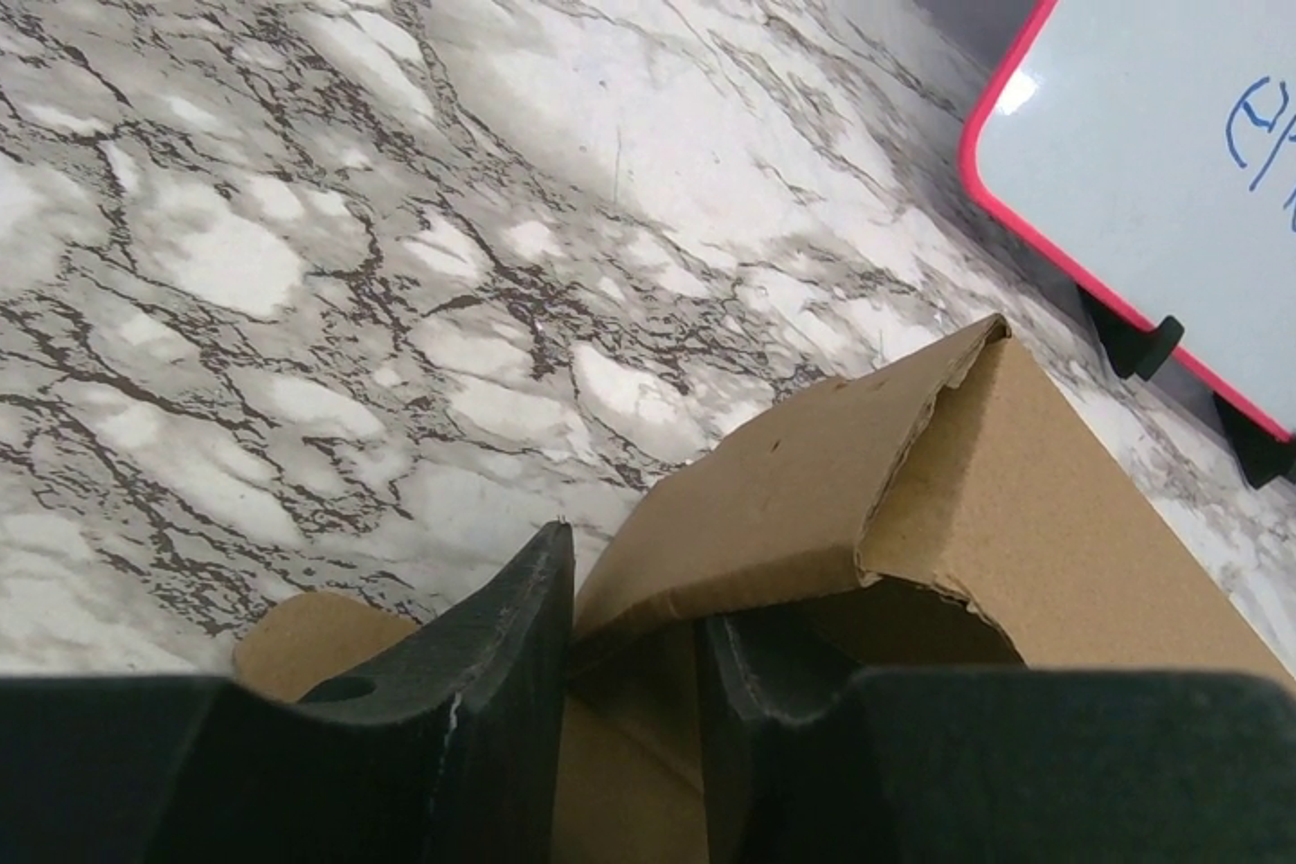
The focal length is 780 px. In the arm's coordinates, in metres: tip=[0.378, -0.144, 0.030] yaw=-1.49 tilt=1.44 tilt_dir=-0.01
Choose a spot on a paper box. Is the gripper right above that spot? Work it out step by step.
Paper box: at (1014, 522)
Going straight down, the gripper lands at: (630, 539)
Error right in the picture ≈ 0.007 m
Error up in the picture ≈ -0.021 m, ignoring height (the point only appears above the landing spot because of the viewpoint)
Picture right, in the arm's axes = (cos(yaw), sin(yaw)) = (cos(-1.49), sin(-1.49)) = (0.081, -0.997)
Picture up, in the arm's axes = (-sin(yaw), cos(yaw)) = (0.997, 0.081)
Move = error right × picture right + error up × picture up = 0.007 × (0.081, -0.997) + (-0.021) × (0.997, 0.081) = (-0.020, -0.009) m
New position = tip + move = (0.378, -0.144) + (-0.020, -0.009) = (0.358, -0.153) m
Length of the move = √((-0.020)² + (-0.009)²) = 0.022 m
Lined up (within 0.02 m)? 0.022 ≥ 0.02, so no
